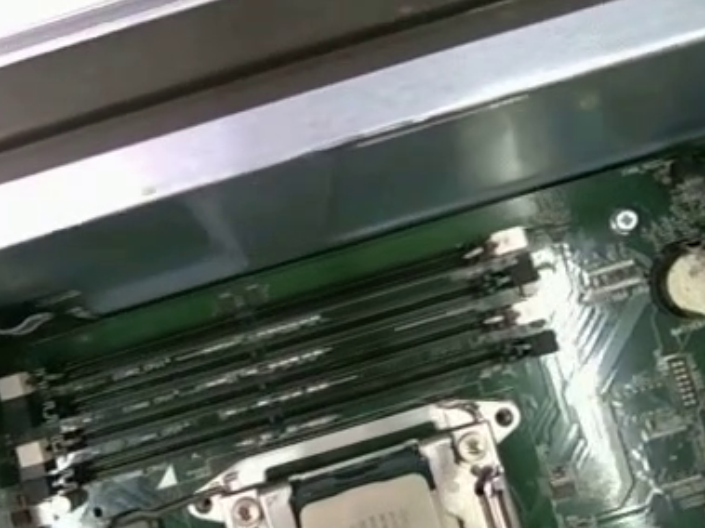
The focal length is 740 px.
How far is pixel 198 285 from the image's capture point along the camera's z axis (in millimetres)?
222

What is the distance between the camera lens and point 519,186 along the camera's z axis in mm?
228

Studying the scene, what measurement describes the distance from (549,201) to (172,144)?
175 mm

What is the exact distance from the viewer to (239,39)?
0.253 ft

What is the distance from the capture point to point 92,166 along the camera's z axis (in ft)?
0.25

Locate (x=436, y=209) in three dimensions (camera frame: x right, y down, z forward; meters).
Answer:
(0.024, -0.016, 0.221)

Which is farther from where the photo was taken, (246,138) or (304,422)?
(304,422)

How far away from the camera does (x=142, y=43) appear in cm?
7.6

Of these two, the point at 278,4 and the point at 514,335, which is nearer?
the point at 278,4

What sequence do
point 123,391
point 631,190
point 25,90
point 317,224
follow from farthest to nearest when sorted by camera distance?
point 631,190 → point 123,391 → point 317,224 → point 25,90

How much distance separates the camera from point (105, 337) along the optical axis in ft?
0.71

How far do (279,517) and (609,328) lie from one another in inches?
4.49

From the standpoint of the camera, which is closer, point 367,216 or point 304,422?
point 367,216

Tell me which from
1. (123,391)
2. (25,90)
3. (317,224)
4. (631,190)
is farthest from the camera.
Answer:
(631,190)

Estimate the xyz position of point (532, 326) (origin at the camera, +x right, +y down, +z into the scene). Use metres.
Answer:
(0.051, 0.018, 0.217)

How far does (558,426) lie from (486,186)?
0.08 meters

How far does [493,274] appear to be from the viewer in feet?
0.71

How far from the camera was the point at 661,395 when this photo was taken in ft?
0.75

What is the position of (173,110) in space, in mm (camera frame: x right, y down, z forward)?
(-19, -16, 77)

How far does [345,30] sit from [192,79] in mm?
16

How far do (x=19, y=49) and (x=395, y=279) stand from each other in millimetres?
152

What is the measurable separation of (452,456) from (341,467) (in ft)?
0.11

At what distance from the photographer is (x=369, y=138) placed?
8.0cm
